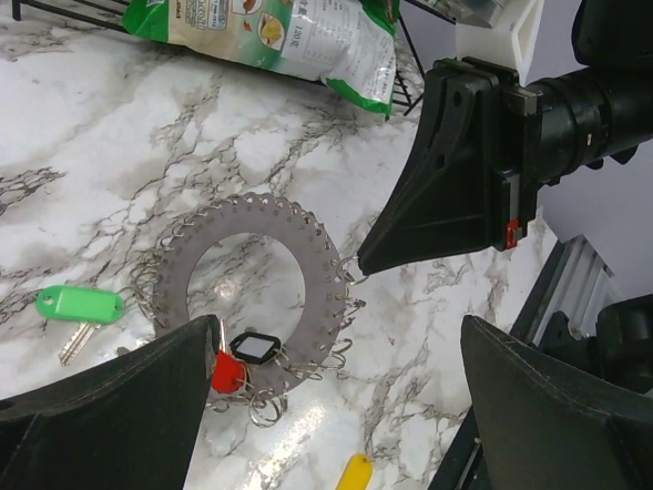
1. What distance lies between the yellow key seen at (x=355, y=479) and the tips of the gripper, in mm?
roughly 237 mm
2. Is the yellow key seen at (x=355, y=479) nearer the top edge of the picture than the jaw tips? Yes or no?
no
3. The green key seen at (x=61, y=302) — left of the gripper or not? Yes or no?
yes
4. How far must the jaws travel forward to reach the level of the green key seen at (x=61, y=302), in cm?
roughly 7.7 cm
